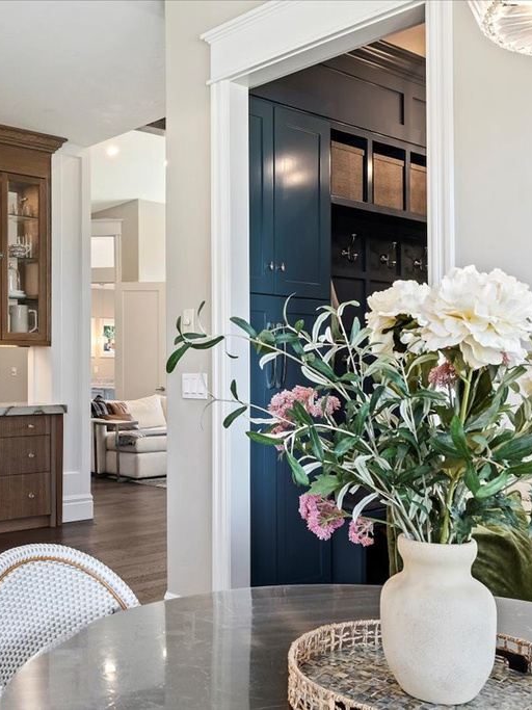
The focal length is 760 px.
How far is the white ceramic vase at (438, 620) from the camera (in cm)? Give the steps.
Opposite edges: (438, 543), (438, 704)
True span: about 18.3 cm
Apparent span = 704 - 543 = 161 px
Distance = focal length * true span / apparent span = 760 * 18.3 / 161 = 86.4 cm
